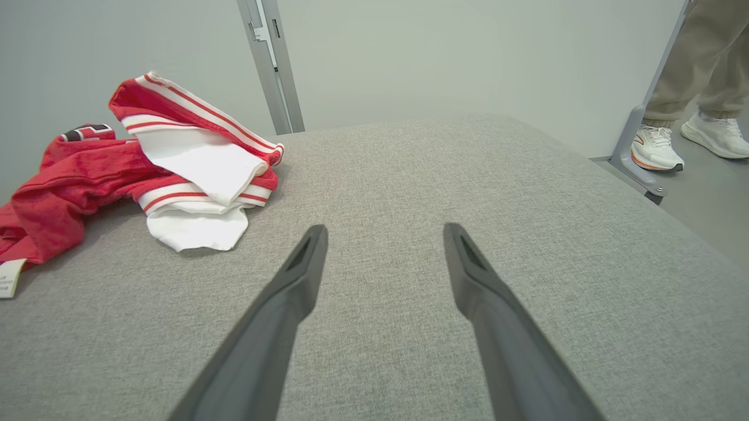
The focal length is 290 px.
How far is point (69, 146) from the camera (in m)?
0.247
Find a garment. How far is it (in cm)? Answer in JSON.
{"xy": [196, 142], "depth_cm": 25.8}
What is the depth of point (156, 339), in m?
0.182
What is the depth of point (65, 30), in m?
0.550
